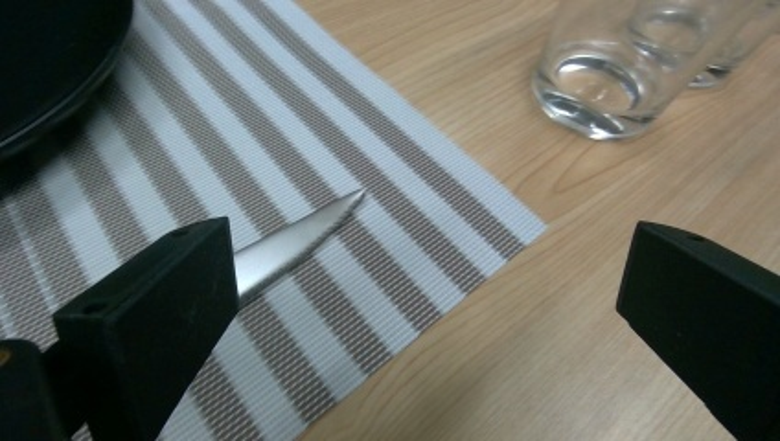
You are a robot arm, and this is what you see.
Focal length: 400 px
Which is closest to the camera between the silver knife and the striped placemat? The silver knife.
